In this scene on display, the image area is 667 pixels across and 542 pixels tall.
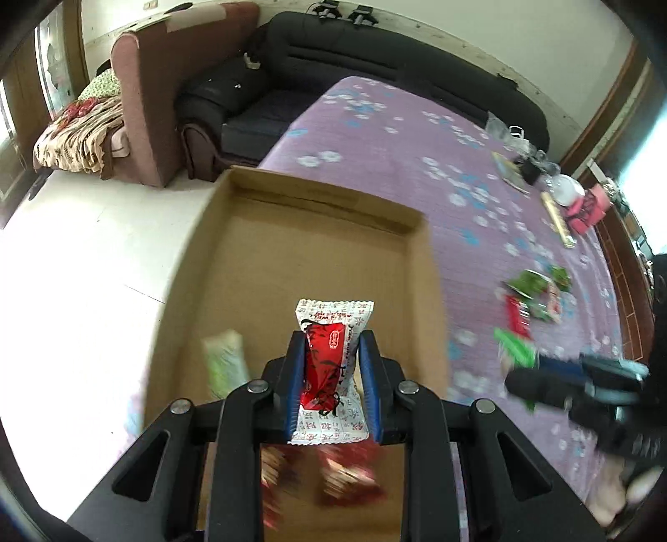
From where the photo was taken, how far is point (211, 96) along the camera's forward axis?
2.654 ft

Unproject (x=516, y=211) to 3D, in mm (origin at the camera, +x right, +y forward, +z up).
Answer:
(335, 364, 115)

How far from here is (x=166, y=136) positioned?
35.16 inches

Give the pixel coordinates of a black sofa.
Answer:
(375,54)

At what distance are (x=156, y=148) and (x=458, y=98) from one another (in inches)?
60.89

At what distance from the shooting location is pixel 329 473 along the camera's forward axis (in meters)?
0.13

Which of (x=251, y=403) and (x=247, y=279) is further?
(x=247, y=279)

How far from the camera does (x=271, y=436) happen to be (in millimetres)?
62

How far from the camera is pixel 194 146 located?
1.02m

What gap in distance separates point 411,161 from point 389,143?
47mm

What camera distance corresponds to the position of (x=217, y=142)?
38.69 inches

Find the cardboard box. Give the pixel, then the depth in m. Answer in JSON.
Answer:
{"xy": [421, 234], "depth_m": 0.246}

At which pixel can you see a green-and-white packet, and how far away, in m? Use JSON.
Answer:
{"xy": [225, 363], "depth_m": 0.149}

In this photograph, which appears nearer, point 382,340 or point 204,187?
point 382,340

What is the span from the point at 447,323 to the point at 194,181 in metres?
1.38

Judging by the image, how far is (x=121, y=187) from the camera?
1.07m

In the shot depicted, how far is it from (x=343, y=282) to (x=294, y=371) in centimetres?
14.0

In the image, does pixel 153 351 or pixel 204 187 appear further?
pixel 204 187

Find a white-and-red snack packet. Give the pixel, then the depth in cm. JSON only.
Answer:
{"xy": [332, 367], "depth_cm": 10.9}

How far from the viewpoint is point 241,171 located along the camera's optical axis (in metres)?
0.21

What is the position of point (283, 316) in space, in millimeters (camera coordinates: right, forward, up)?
(-36, 194, -32)

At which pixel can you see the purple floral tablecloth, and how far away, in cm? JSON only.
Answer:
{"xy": [400, 138], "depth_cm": 38.1}
